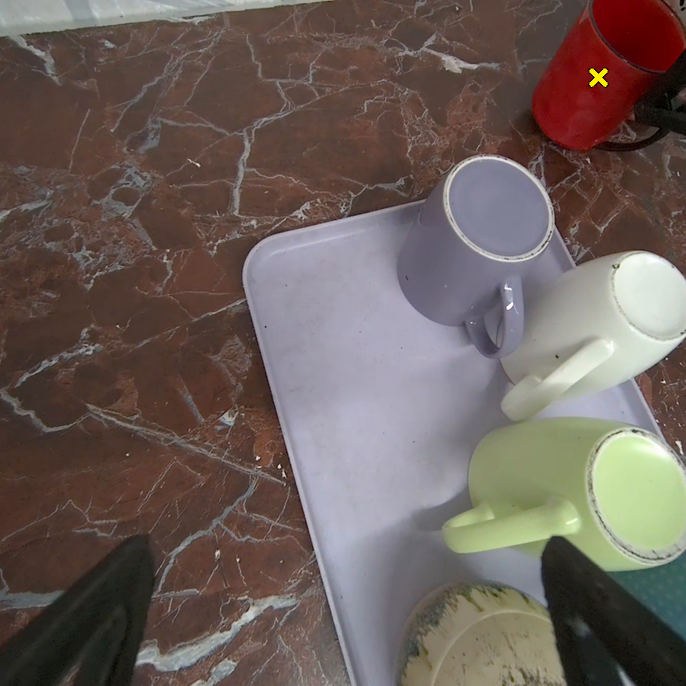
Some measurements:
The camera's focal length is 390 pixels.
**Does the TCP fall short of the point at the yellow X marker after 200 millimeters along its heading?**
yes

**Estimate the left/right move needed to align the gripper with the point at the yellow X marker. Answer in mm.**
210 right

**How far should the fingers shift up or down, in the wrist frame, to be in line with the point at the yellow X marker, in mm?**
127 up

